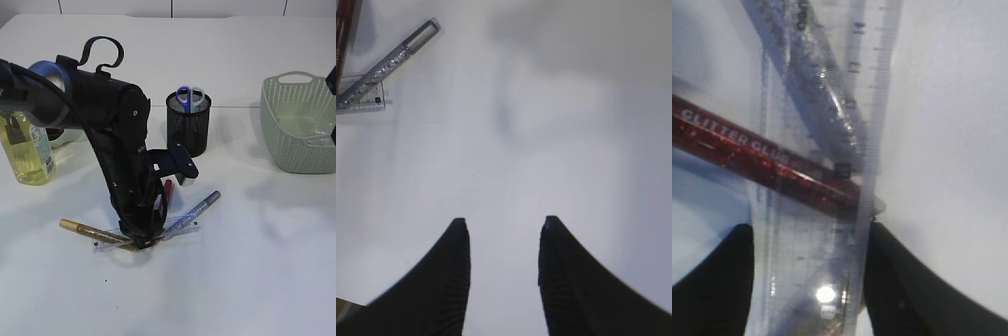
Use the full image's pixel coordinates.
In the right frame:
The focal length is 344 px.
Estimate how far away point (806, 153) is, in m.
0.108
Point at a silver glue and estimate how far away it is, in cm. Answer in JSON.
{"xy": [810, 78], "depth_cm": 9.8}
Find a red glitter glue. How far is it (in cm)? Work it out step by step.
Position in the image: (718, 137)
Edges: (705, 159), (724, 119)
Apparent span = sqrt((724 - 705)^2 + (159 - 119)^2) = 44 px
True span: about 1.4 cm
Depth = focal length * true span / apparent span = 344 * 1.4 / 44 = 10.9 cm
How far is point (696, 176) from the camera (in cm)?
11.6
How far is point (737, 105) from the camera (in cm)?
11.0
